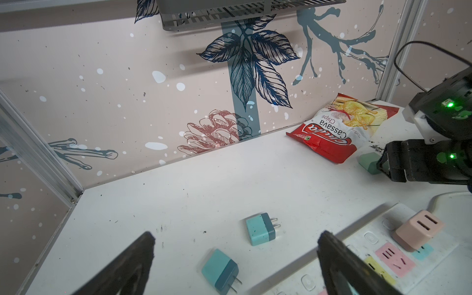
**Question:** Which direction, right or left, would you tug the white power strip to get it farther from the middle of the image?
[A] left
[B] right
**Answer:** [B]

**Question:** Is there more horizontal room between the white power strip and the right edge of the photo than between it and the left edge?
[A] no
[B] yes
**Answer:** [A]

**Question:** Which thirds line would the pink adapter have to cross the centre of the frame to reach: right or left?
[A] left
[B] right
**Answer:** [A]

